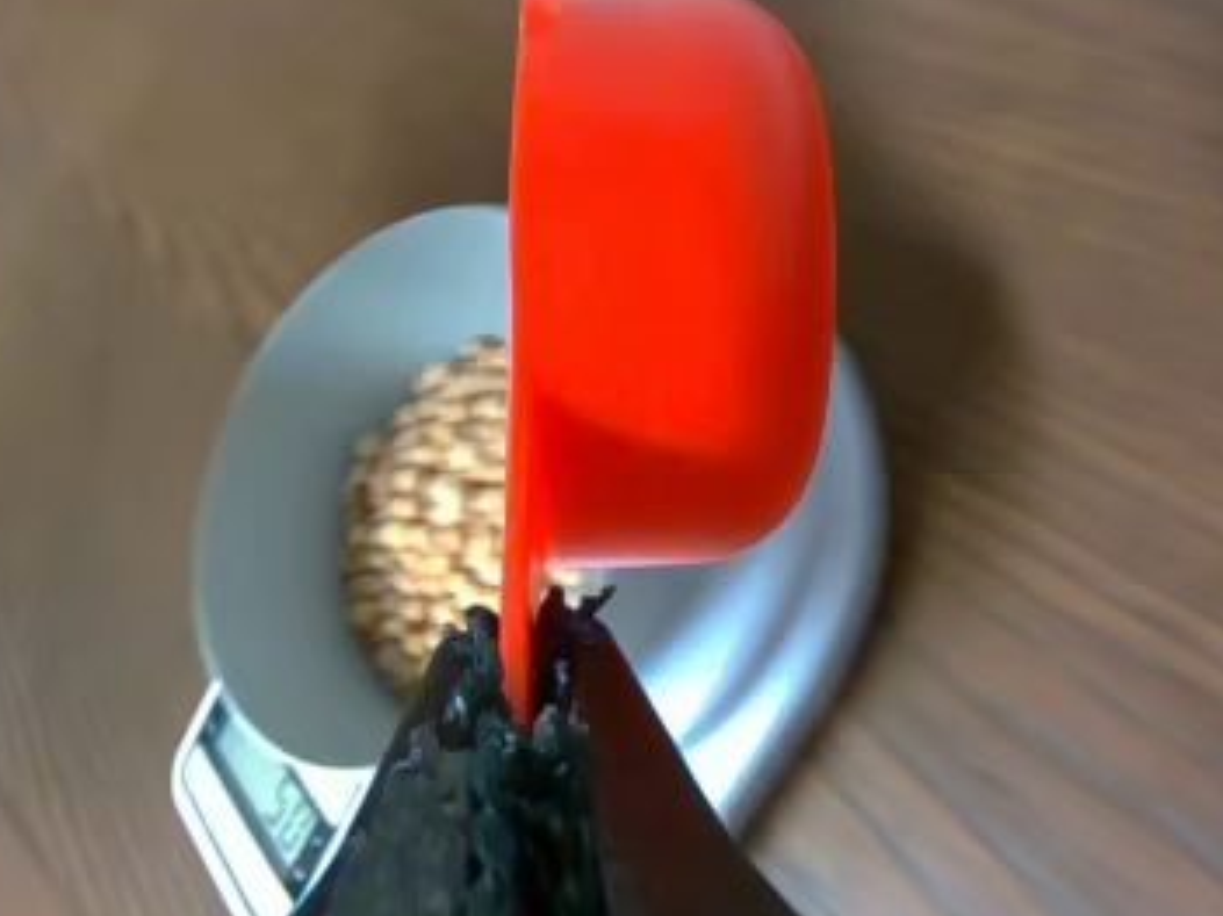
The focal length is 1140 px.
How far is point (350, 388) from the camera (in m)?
0.29
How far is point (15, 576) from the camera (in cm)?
47.4
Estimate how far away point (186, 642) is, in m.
0.39
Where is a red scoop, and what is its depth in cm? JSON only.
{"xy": [670, 151], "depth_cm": 9.2}
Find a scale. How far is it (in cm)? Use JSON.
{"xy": [740, 628], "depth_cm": 22.2}
